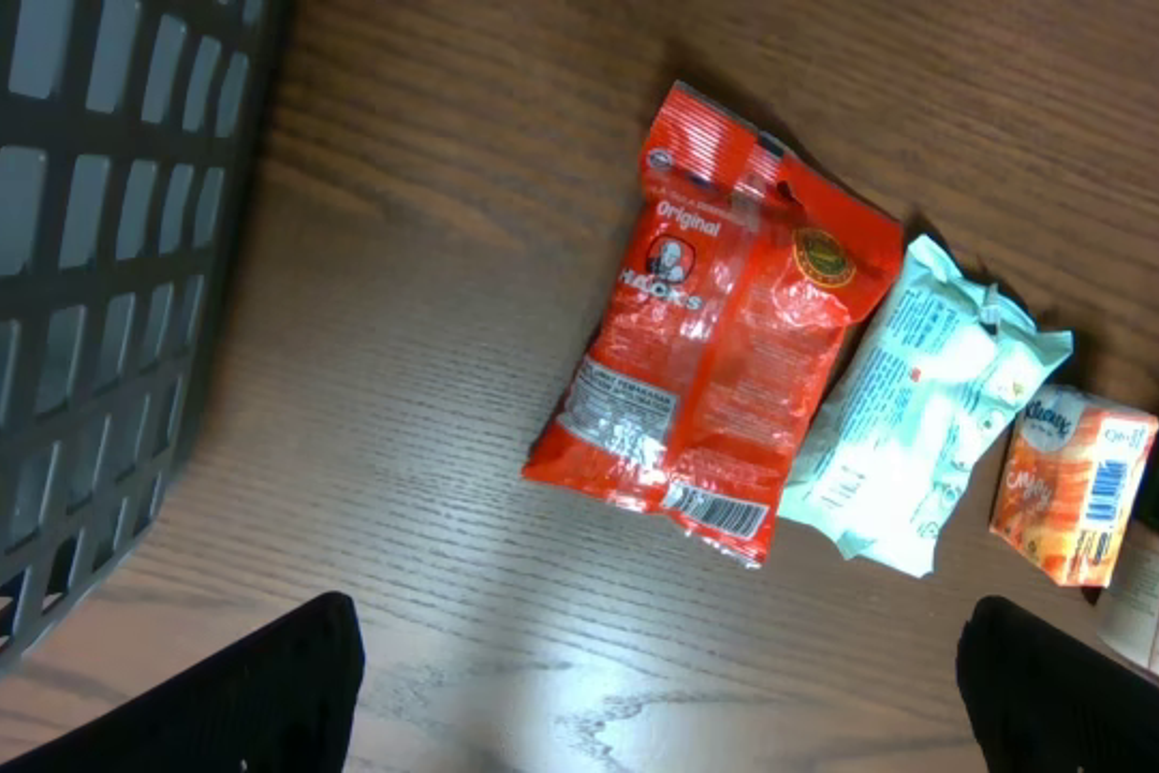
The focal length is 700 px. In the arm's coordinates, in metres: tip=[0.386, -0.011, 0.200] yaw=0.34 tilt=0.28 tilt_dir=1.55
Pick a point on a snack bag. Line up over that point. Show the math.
Snack bag: at (763, 256)
Spot straight below the gripper: (604, 387)
Gap right in the picture ≈ 0.058 m
Gap up in the picture ≈ 0.050 m
Picture right, in the arm's axes = (cos(yaw), sin(yaw)) = (cos(0.34), sin(0.34)) = (0.943, 0.333)
Picture up, in the arm's axes = (-sin(yaw), cos(yaw)) = (-0.333, 0.943)
Move = gap right × picture right + gap up × picture up = 0.058 × (0.943, 0.333) + 0.050 × (-0.333, 0.943) = (0.038, 0.066) m
New position = tip + move = (0.386, -0.011) + (0.038, 0.066) = (0.424, 0.055) m
Length of the move = √(0.038² + 0.066²) = 0.076 m
Already lined up (within 0.02 m)? 0.076 ≥ 0.02, so no
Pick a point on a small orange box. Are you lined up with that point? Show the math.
Small orange box: at (1082, 436)
Spot straight below the gripper: (604, 387)
Gap right in the picture ≈ 0.186 m
Gap up in the picture ≈ -0.017 m
Picture right, in the arm's axes = (cos(yaw), sin(yaw)) = (cos(0.34), sin(0.34)) = (0.943, 0.333)
Picture up, in the arm's axes = (-sin(yaw), cos(yaw)) = (-0.333, 0.943)
Move = gap right × picture right + gap up × picture up = 0.186 × (0.943, 0.333) + (-0.017) × (-0.333, 0.943) = (0.181, 0.046) m
New position = tip + move = (0.386, -0.011) + (0.181, 0.046) = (0.567, 0.035) m
Length of the move = √(0.181² + 0.046²) = 0.187 m
Lined up (within 0.02 m)? 0.187 ≥ 0.02, so no
